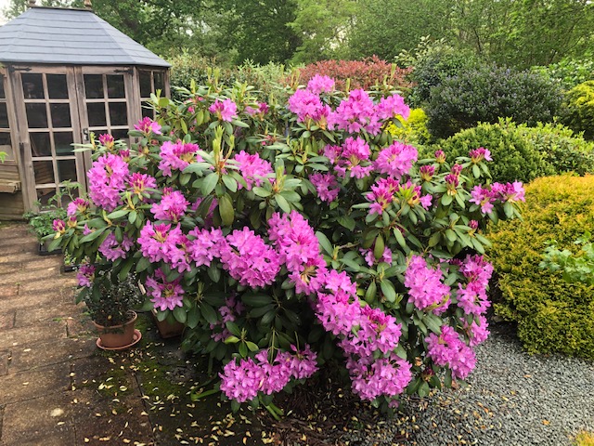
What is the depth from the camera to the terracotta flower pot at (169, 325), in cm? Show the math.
Opposite edges: (152, 313), (183, 328)
Real span across the view ≈ 21.5 cm
Span in pixels = √((183 - 152)² + (328 - 313)²) = 34 px
Focal length ≈ 450 px
Depth = focal length × real span / span in pixels = 450 × 21.5 / 34 = 284.6 cm
